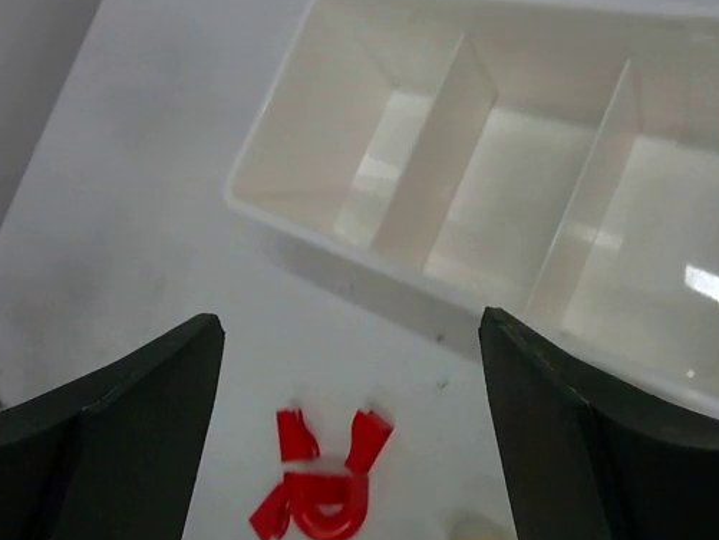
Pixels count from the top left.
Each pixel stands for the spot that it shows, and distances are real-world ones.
the point at (92, 78) distance from the point at (345, 292): 42.2 centimeters
point-to-point distance the point at (170, 517)–the point at (125, 428): 3.0 centimeters
camera range to the point at (279, 198): 34.3 centimeters
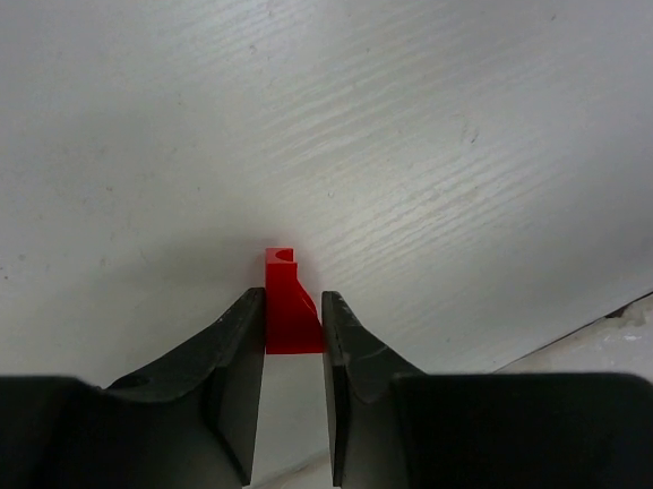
the point at (127, 14) distance from the point at (247, 308): 9.5 centimeters
point-to-point distance the point at (385, 114)–the point at (53, 163): 10.9 centimeters
camera range to the point at (438, 220): 16.4 centimeters
